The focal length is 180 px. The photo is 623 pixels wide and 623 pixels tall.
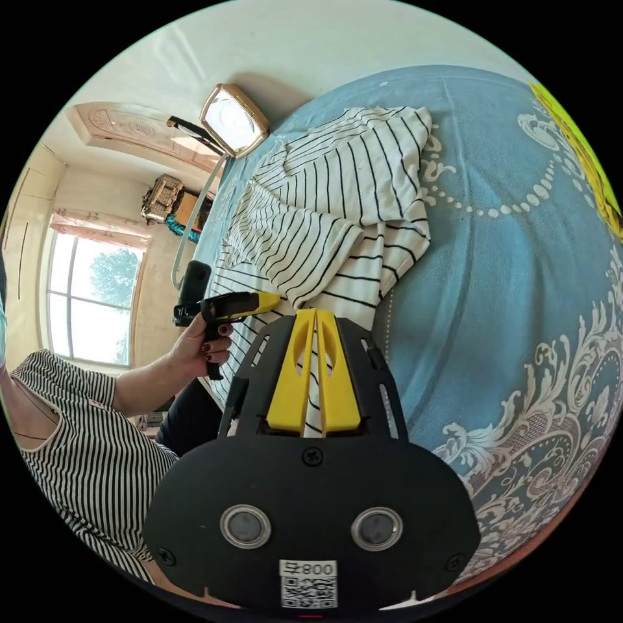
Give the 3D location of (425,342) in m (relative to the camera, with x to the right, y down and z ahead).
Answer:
(0.133, 0.031, 0.193)

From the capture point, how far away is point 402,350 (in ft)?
0.69

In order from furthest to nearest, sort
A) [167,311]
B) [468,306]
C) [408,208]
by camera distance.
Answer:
1. [167,311]
2. [408,208]
3. [468,306]

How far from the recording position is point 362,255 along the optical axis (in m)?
0.25

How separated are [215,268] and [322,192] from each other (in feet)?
2.03

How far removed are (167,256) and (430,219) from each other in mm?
4572

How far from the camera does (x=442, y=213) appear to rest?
0.19 meters

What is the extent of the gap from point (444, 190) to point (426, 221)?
0.253ft

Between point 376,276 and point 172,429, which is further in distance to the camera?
point 172,429

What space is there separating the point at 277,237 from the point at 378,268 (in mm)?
285

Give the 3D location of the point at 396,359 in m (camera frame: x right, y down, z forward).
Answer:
(0.105, 0.056, 0.214)

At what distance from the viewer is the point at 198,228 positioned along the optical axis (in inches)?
103.43

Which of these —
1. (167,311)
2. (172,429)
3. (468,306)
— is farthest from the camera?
(167,311)

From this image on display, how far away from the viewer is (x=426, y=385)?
0.601ft

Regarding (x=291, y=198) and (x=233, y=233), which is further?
(x=233, y=233)

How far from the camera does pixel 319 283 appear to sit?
29.7 centimetres

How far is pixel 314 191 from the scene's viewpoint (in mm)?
358

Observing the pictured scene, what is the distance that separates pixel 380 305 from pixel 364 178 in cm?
24.5

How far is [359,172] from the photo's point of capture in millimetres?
284

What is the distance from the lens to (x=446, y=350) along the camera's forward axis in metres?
0.17

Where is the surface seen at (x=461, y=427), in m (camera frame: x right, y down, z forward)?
(0.168, 0.127, 0.142)

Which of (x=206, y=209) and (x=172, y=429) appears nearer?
(x=172, y=429)

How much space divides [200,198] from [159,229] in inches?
118.62
